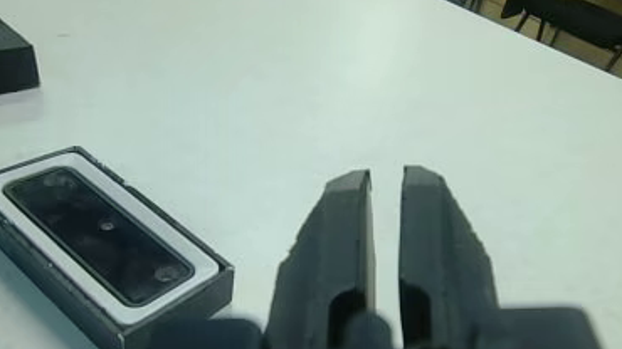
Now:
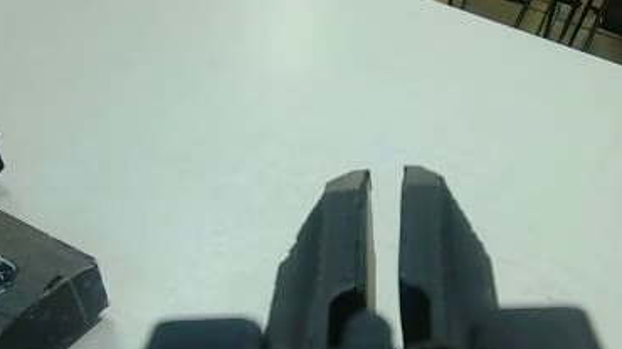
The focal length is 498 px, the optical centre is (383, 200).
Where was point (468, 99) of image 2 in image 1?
[570, 147]
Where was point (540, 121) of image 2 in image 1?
out of view
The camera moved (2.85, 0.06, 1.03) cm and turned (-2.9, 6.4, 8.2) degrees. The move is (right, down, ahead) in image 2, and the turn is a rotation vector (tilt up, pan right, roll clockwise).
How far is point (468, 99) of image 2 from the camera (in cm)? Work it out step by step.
Same point in image 1: (570, 147)
Lens distortion: small
Corrected for the turn = (570, 147) rotated by (2.9, -6.4, -8.2) degrees = (499, 102)
Disparity in x = 499 - 468 = 31 px
Pixels from centre = 499 - 383 = 116 px
Depth = (focal length * move right - pixels from centre * move ahead) / disparity = (498 * 2.85 - 116 * 1.03) / 31 = (1419.3 - 119.48) / 31 = 1299.82 / 31 = 41.9 cm
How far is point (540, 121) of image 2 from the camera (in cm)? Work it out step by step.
Same point in image 1: out of view, so can't triangulate
Estimated depth ~ 40.5 cm
